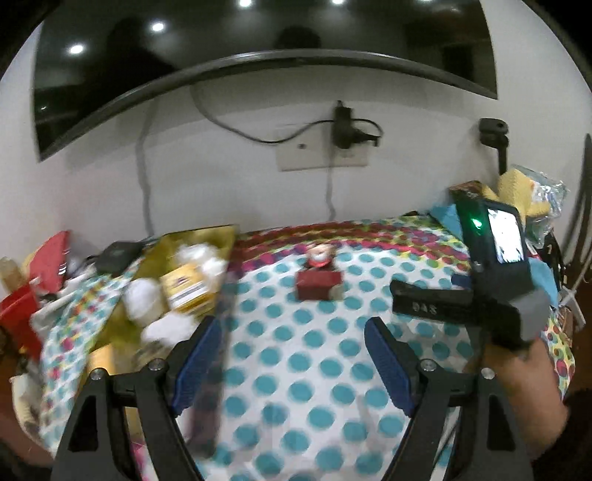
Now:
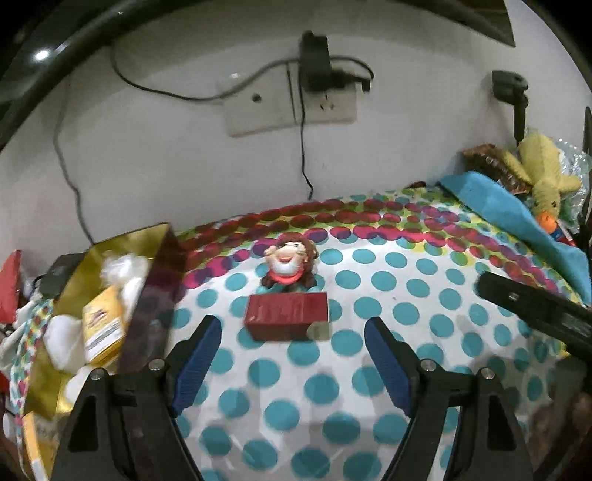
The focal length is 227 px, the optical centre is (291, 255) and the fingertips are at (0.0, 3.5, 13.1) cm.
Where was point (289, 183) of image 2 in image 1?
[318, 207]
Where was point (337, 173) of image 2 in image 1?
[352, 202]
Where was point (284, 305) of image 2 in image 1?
[318, 276]
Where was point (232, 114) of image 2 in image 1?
[282, 155]
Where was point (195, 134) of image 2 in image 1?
[253, 165]
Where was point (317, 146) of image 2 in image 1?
[339, 183]
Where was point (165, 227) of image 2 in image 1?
[232, 228]
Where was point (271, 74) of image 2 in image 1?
[311, 130]
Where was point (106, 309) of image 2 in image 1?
[188, 276]
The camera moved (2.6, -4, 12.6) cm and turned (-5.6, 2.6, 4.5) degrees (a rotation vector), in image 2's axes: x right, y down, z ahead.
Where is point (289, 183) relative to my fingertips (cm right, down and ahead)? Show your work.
Same point in image 1: (318, 207)
Lens distortion: too large to triangulate
Estimated depth ≈ 31.5 cm
Right of the camera ≈ -0.4 cm
Down from the camera ≈ -10.3 cm
From the fingertips = (right, down, depth) - fingertips = (-0.4, -10.3, 31.5) - (0.0, 3.5, 13.1) = (-0.4, -13.8, 18.4) cm
Between the fingers? no
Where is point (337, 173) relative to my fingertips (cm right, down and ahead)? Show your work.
Same point in image 1: (352, 202)
Lens distortion: small
With the camera's turn undone = (352, 202) rotated by (5.6, -2.6, -4.5) degrees = (337, 174)
Shift in y = 174 - 173 = 1 px, too small to triangulate
Estimated depth ≈ 31.5 cm
Right of the camera ≈ 6.7 cm
Down from the camera ≈ -12.1 cm
From the fingertips = (right, down, depth) - fingertips = (6.7, -12.1, 31.5) - (0.0, 3.5, 13.1) = (6.7, -15.6, 18.4) cm
Between the fingers? no
